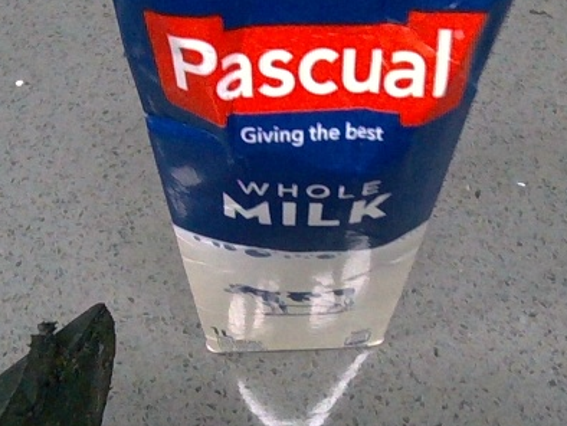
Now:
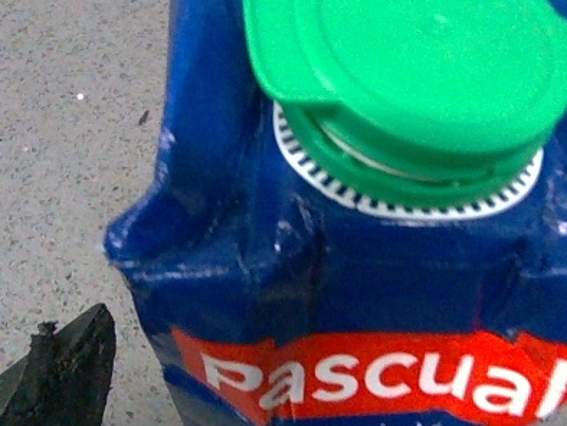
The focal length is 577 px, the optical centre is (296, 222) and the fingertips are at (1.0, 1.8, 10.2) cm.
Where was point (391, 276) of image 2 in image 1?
out of view
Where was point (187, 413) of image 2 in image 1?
[171, 167]
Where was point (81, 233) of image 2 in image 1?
[76, 152]
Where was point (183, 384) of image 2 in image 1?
[162, 112]
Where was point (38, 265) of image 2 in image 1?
[38, 181]
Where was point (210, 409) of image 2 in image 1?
[184, 138]
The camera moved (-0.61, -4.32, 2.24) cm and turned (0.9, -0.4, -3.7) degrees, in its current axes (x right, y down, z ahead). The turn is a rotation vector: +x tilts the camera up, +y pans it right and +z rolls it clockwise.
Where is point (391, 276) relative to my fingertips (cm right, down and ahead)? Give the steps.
Same point in image 1: out of view, so can't triangulate
Depth ≈ 6.2 cm
Right of the camera = (x - centre x) * depth / focal length = (391 - 296) * 6.2 / 577 = 1.0 cm
Down from the camera = (y - centre y) * depth / focal length = (276 - 222) * 6.2 / 577 = 0.6 cm
From the fingertips = (right, down, depth) - fingertips = (1.0, 0.6, 6.2) - (1.0, 1.8, 10.2) = (0.0, -1.2, -4.0) cm
Would closing now pinch that exact spot? no
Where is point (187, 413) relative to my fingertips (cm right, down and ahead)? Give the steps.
Same point in image 1: (171, 167)
Lens distortion: small
With the camera's turn undone = (171, 167) rotated by (-0.9, 0.4, 3.7) degrees = (179, 168)
Disparity in y = 168 - 413 = -245 px
Pixels from centre = 168 - 222 = -54 px
Depth = (focal length * move down - pixels from centre * move ahead) / disparity = (577 * (-4.32) - (-54) * 2.24) / (-245) = (-2492.64 - (-120.96)) / (-245) = -2371.68 / (-245) = 9.7 cm
Right of the camera = (x - centre x) * depth / focal length = (187 - 296) * 9.7 / 577 = -1.8 cm
Down from the camera = (y - centre y) * depth / focal length = (413 - 222) * 9.7 / 577 = 3.2 cm
From the fingertips = (right, down, depth) - fingertips = (-1.8, 3.2, 9.7) - (1.0, 1.8, 10.2) = (-2.8, 1.4, -0.5) cm
Would closing now pinch that exact spot? maybe
